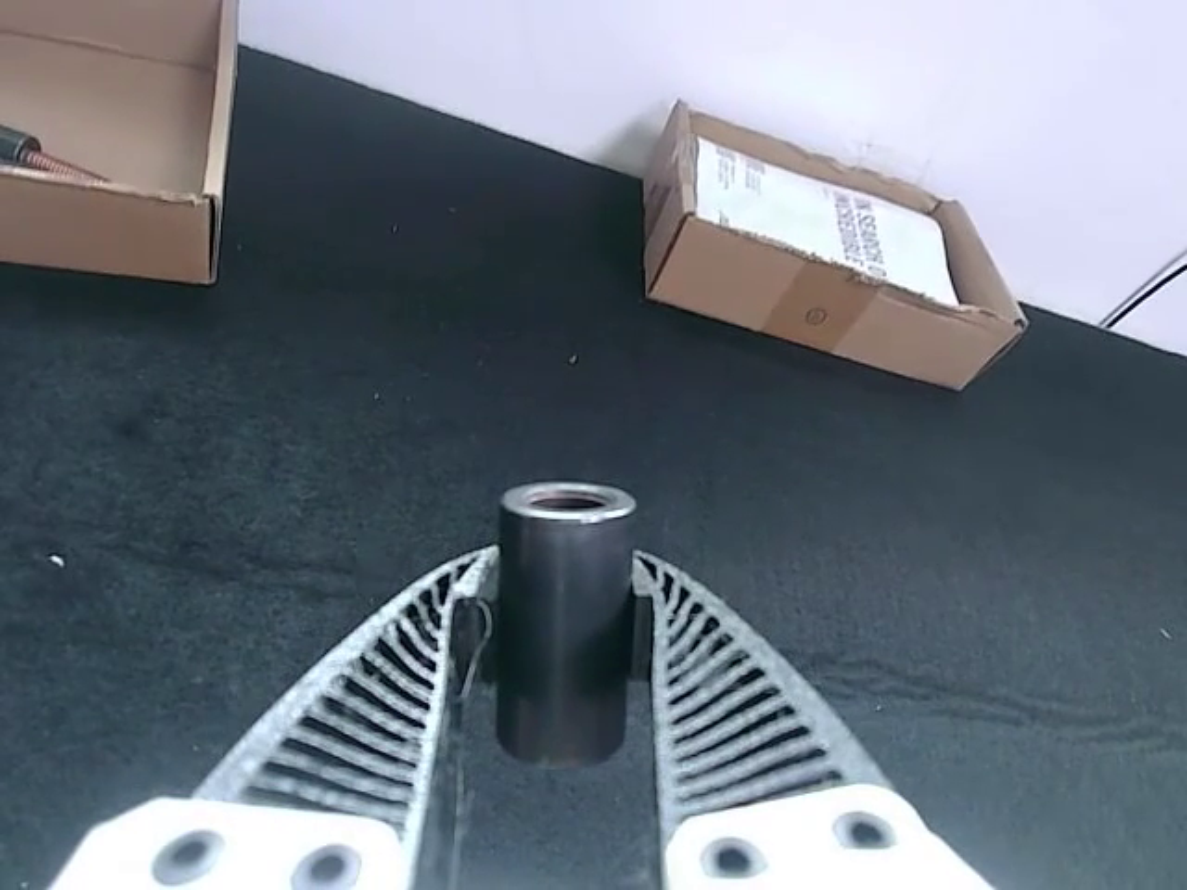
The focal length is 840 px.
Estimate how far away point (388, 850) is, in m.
0.07
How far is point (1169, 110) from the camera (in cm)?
47.5
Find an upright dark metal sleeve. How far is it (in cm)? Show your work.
Pixel: (566, 640)
Edges: (562, 483), (562, 764)
Size in the image = 764 − 483 = 281 px
Real size ≈ 4.1 cm
Distance = focal length × real size ÷ size in the image = 840 × 4.1 ÷ 281 = 12.3 cm
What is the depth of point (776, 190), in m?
0.45
